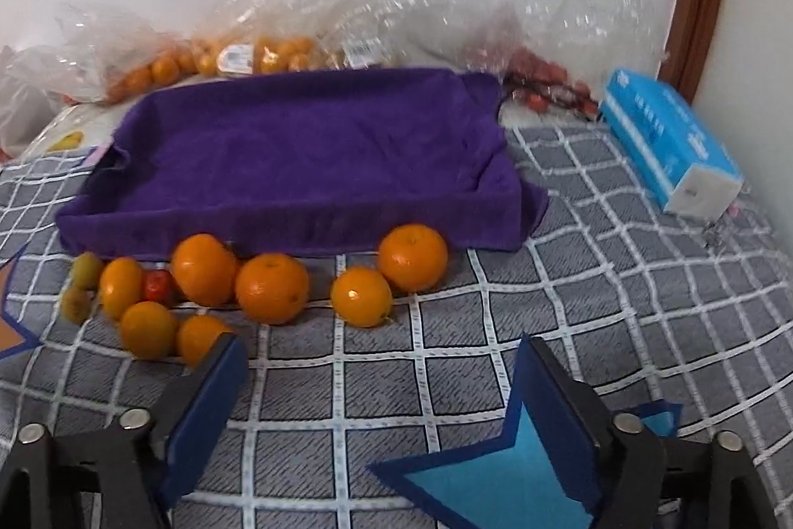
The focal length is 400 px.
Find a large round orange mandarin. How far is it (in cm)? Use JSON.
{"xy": [270, 282], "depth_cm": 20.3}
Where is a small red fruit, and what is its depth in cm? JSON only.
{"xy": [159, 285], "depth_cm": 21.3}
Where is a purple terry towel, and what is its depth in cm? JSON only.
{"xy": [306, 163], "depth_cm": 31.1}
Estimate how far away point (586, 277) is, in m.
0.23
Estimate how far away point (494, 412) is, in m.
0.18
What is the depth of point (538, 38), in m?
0.42
